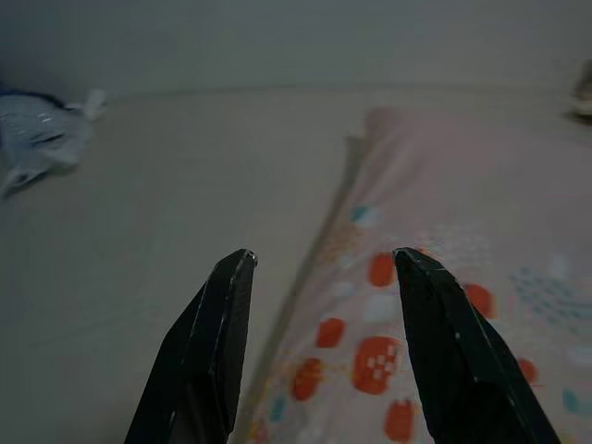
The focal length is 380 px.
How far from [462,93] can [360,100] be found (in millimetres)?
260

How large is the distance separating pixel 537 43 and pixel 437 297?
1029 millimetres

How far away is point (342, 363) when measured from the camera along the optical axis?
303 millimetres

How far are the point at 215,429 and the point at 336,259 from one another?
0.316 m

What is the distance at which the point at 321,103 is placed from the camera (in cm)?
84.1

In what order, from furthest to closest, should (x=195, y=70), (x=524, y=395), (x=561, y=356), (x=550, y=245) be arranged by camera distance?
(x=195, y=70) → (x=550, y=245) → (x=561, y=356) → (x=524, y=395)

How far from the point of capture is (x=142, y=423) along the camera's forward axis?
0.199 feet

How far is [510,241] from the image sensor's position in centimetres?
36.0

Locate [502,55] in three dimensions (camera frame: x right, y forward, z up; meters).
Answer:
(0.471, 0.881, 0.386)

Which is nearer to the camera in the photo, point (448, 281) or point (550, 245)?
point (448, 281)

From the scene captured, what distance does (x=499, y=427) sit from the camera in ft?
0.211

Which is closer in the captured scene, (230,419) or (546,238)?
(230,419)

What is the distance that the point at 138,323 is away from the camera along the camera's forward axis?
0.478 meters

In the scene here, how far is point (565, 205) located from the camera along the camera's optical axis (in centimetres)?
39.7

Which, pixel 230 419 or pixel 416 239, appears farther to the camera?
pixel 416 239

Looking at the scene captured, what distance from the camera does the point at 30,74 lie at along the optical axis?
81.7 centimetres

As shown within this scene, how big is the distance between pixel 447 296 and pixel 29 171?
2.625 ft

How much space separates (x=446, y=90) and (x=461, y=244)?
0.685 metres

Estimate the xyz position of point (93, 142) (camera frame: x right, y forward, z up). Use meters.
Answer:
(-0.421, 0.769, 0.161)

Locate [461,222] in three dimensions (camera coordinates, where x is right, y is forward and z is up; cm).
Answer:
(16.0, 37.7, -0.1)

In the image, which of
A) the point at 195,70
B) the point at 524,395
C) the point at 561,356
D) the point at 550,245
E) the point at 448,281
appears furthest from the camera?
the point at 195,70

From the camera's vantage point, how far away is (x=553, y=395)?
0.273 meters

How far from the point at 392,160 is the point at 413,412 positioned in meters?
0.286
